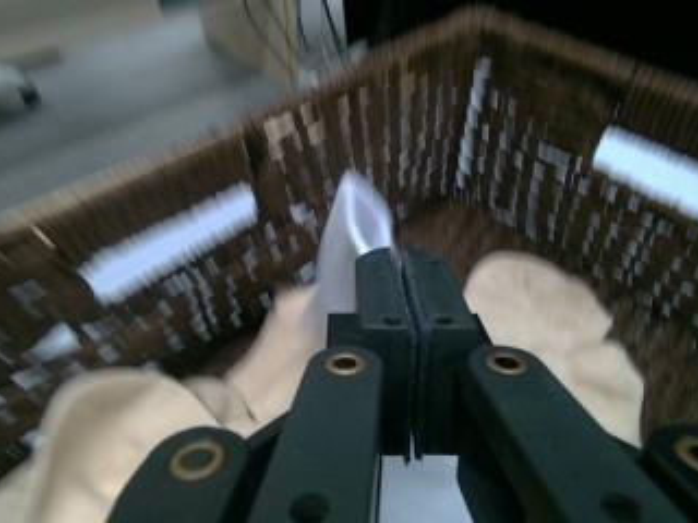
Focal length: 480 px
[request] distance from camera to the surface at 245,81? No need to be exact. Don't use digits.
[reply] one hundred sixty-nine centimetres
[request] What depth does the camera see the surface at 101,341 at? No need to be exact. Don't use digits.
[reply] nineteen centimetres
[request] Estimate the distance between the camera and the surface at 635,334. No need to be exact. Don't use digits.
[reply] twenty-four centimetres
